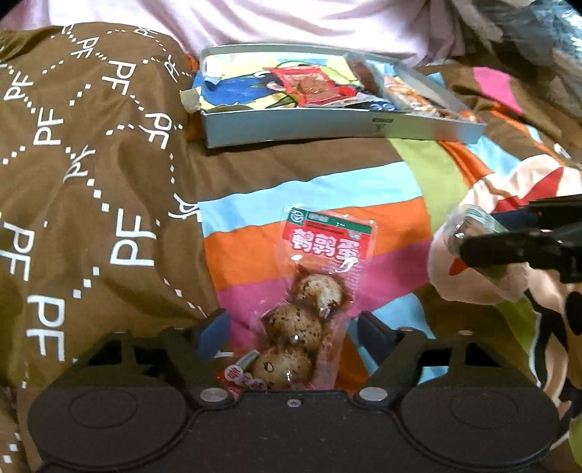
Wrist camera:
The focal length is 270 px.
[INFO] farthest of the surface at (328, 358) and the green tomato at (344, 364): Green tomato not found
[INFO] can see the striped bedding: Yes
